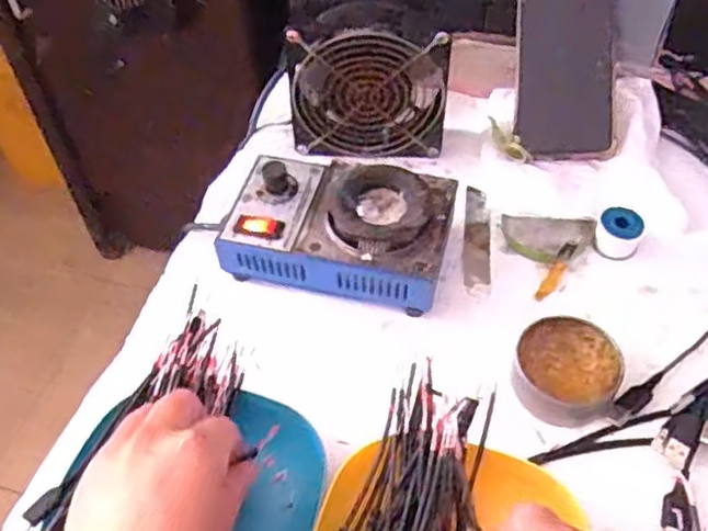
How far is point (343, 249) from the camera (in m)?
0.491
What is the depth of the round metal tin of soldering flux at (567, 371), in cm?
46.4
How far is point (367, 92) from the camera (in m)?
0.554
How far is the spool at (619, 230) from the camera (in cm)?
53.3
